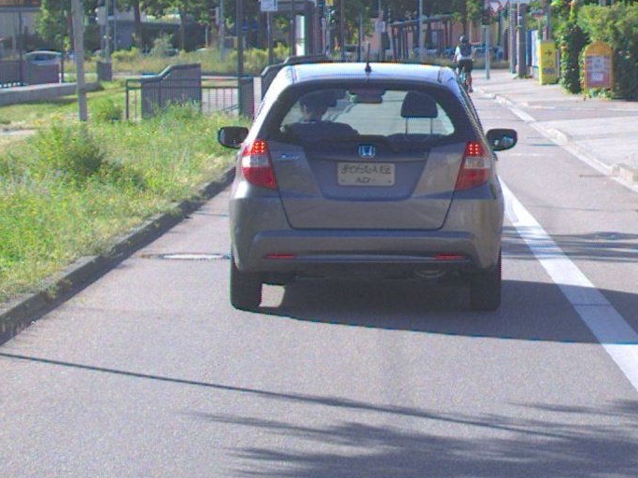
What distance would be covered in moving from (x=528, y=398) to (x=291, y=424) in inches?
57.4

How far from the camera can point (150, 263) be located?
24.0 m

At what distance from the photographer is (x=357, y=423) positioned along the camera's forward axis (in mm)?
13892

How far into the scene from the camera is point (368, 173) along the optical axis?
1857 cm

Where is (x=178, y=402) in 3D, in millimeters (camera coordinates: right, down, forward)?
(-634, 739, 14644)

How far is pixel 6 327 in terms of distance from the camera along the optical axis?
57.8ft

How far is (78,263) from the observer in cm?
2192

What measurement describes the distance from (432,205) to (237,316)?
5.07 feet

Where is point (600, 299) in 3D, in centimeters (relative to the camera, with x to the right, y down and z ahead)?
(182, 39, 2068)

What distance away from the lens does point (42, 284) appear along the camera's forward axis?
19536 millimetres

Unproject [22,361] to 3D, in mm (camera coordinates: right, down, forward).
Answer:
(-1511, 620, 16506)

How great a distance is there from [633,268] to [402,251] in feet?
18.0

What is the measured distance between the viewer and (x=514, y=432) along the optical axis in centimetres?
1352

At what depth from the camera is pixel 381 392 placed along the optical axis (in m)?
15.1

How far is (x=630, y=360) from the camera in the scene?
1672 centimetres

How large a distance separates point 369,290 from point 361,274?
0.32 meters
